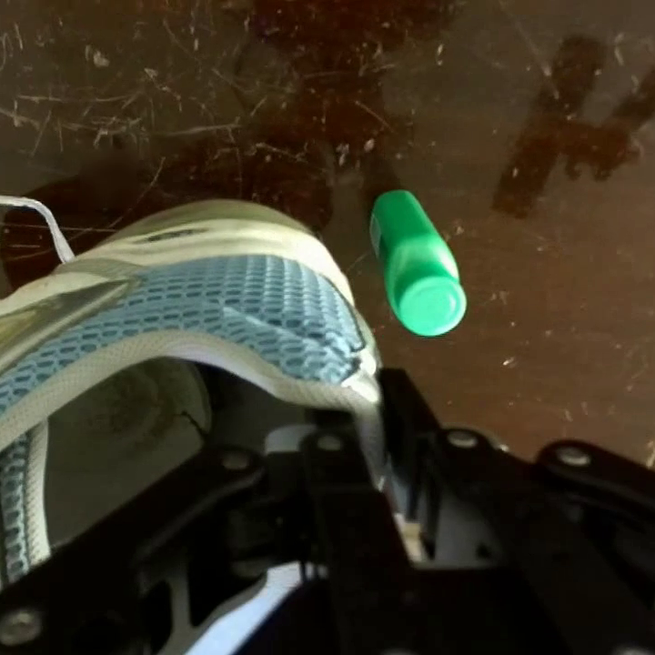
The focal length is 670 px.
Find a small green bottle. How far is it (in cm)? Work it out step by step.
Pixel: (420, 267)
Opposite edges: (382, 272), (451, 253)
Size in pixels = √((451 - 382)² + (272 - 253)²) = 72 px
Physical size ≈ 2.6 cm
Distance = focal length · physical size / size in pixels = 670 · 2.6 / 72 = 24.2 cm
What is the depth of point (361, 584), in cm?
8.2
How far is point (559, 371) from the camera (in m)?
0.34
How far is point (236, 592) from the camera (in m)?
0.12
